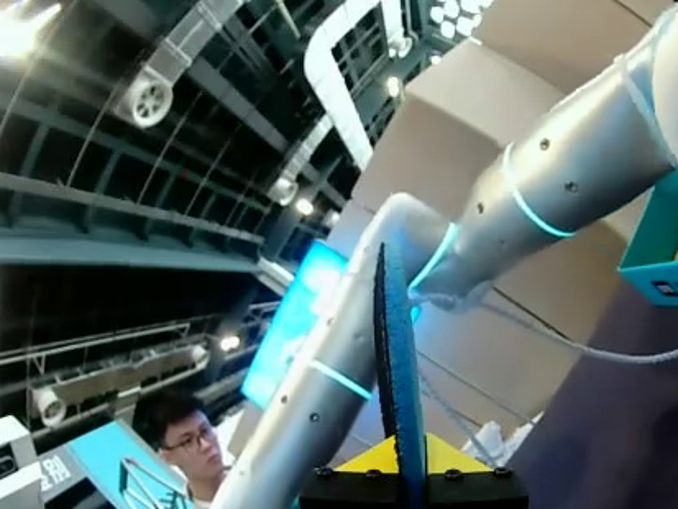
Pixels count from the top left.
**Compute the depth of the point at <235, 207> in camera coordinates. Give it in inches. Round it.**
341 in

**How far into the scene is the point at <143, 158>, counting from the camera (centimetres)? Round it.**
591 cm

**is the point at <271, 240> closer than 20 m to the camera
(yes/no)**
yes

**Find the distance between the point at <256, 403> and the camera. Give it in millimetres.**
1898 mm

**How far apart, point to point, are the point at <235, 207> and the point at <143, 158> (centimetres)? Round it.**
310 cm

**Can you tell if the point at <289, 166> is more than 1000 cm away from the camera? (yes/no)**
no

